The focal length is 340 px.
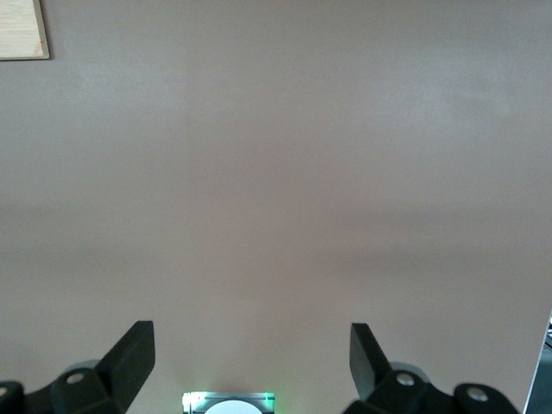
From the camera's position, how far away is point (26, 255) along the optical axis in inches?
24.40

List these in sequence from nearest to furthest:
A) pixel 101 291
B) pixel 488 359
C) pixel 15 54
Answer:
pixel 15 54 < pixel 101 291 < pixel 488 359

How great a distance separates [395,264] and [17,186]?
2.346 feet

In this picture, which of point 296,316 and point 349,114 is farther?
point 296,316

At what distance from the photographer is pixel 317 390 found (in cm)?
72.2

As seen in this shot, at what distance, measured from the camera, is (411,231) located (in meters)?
0.643

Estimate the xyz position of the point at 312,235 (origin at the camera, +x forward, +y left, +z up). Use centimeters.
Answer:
(63.6, -6.5, -5.1)

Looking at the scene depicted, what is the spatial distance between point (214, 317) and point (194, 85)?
1.444 feet

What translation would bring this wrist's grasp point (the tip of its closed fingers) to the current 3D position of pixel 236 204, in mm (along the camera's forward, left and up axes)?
(451, 65, 66)

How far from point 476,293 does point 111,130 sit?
77.1 centimetres

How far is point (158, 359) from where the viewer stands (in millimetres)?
686

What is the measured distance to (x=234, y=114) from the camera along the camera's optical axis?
57.6 centimetres

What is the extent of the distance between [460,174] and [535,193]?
159 mm

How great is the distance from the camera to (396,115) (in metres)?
0.588

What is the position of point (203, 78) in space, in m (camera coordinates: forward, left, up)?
(0.560, 0.126, 0.218)

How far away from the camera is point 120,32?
1.762ft

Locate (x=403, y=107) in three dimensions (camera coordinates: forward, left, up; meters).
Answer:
(0.586, -0.220, 0.178)

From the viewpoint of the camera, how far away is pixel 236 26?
0.543 m

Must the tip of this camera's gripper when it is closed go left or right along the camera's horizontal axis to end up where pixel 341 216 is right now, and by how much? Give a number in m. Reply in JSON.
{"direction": "right", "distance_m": 0.129}

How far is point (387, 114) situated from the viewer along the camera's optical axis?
1.927 ft

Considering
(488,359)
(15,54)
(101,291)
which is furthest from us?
(488,359)

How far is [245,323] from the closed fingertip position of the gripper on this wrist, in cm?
54.3

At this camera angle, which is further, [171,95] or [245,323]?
[245,323]

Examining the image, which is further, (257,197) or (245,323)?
(245,323)

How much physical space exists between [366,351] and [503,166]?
25.41 inches

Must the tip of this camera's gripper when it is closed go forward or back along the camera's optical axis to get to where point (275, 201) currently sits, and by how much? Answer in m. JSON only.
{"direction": "forward", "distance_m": 0.453}

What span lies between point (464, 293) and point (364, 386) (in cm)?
66.6
